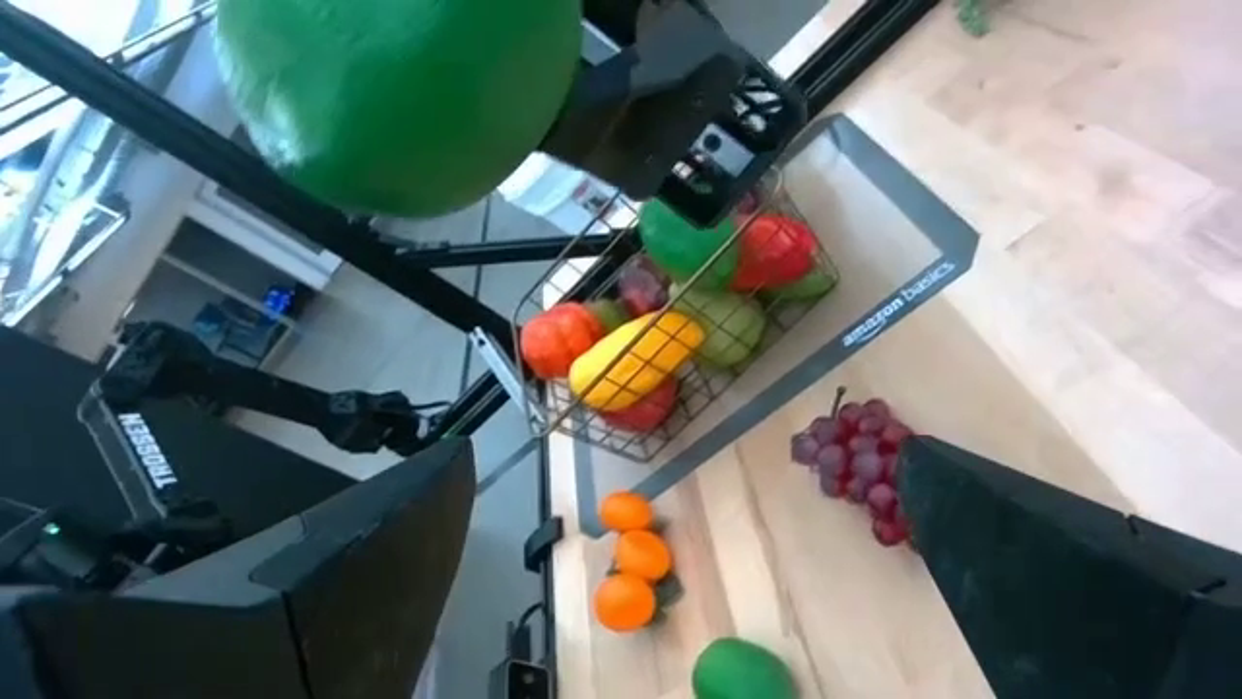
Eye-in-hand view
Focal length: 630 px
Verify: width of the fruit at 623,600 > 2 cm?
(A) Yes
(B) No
(A)
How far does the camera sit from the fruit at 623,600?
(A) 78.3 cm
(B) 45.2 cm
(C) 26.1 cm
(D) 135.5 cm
(B)
